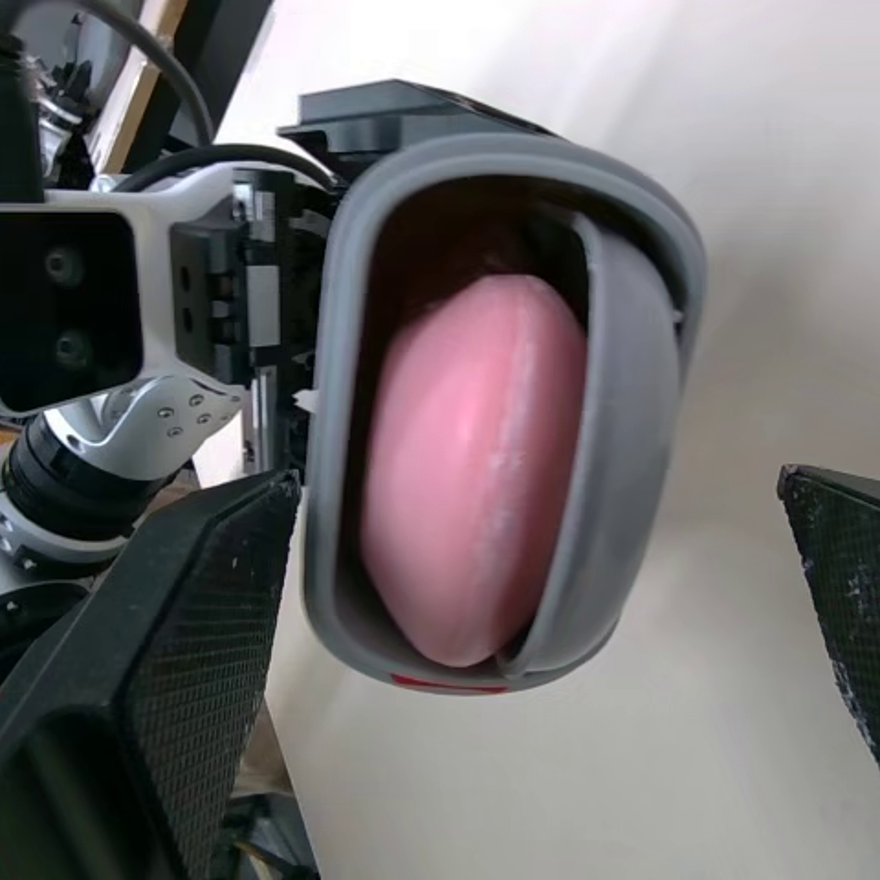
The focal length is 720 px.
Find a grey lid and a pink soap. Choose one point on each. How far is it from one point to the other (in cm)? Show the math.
Grey lid: pixel (640, 340), depth: about 7.7 cm
Pink soap: pixel (481, 389), depth: about 7.4 cm
Gap in the image plane: about 1.8 cm
Depth gap = 7.7 - 7.4 = 0.3 cm
Total distance = sqrt(gap in the image plane^2 + depth gap^2) = sqrt(1.8^2 + 0.3^2) = 1.8 cm
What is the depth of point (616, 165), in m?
0.083
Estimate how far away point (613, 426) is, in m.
0.074
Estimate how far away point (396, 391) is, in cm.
8.6
